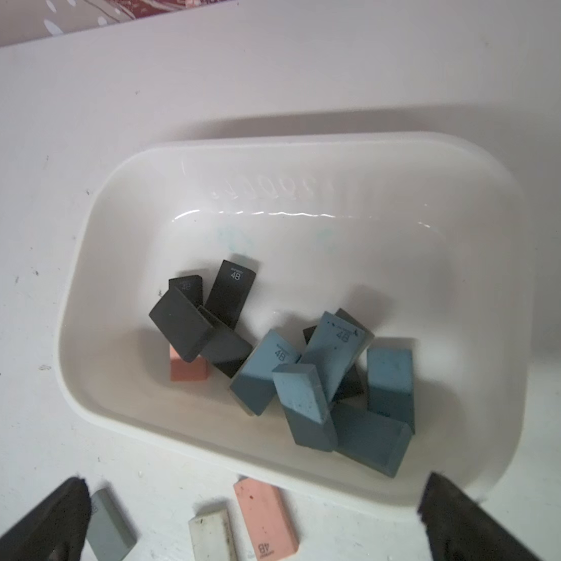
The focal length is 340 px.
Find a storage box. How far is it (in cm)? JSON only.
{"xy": [90, 294], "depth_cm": 22.9}
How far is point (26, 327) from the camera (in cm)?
31.3
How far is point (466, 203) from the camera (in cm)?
17.4
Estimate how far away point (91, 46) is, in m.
0.36
